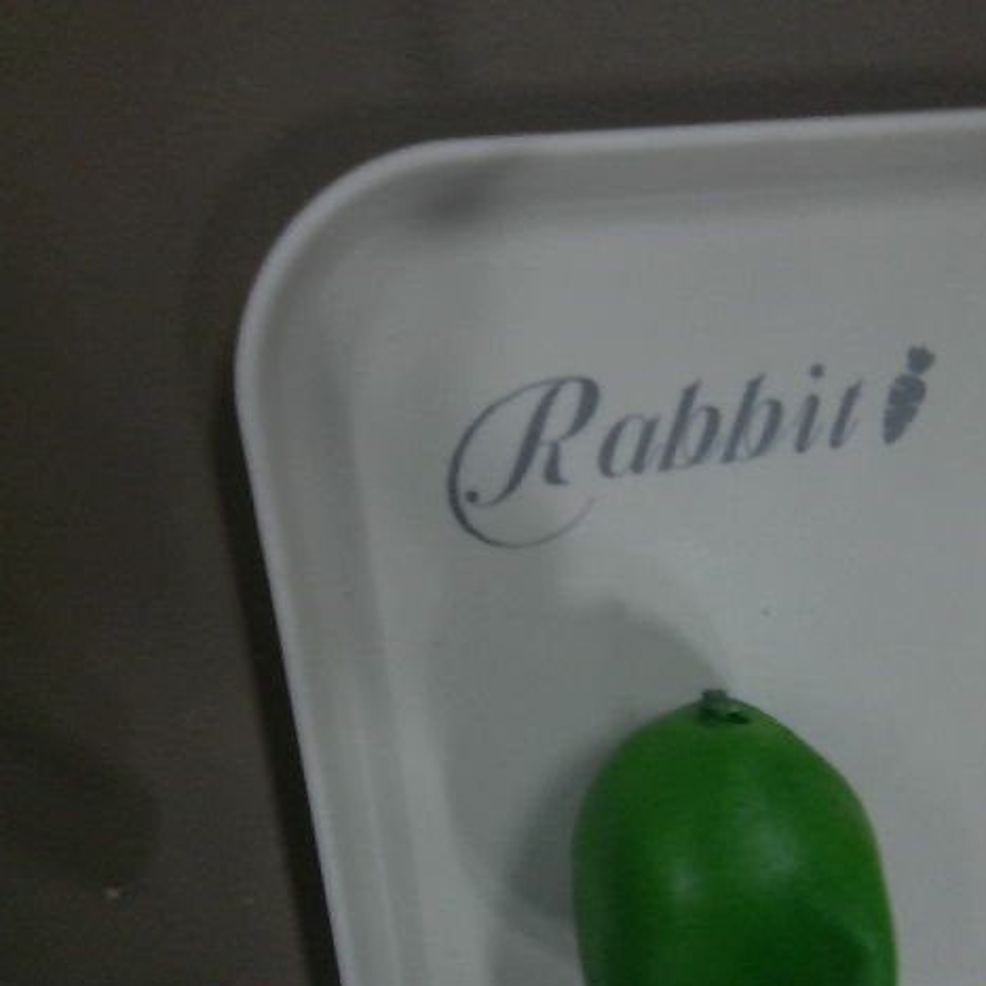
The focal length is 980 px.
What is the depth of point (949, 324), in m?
0.172
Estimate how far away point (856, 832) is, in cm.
14.7
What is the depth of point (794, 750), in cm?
15.2
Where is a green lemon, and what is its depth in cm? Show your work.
Position in the image: (727, 875)
Endpoints: (573, 851), (877, 851)
Apparent size = 877 - 573 = 304 px
True size: about 4.6 cm
Depth = focal length * true size / apparent size = 980 * 4.6 / 304 = 14.8 cm
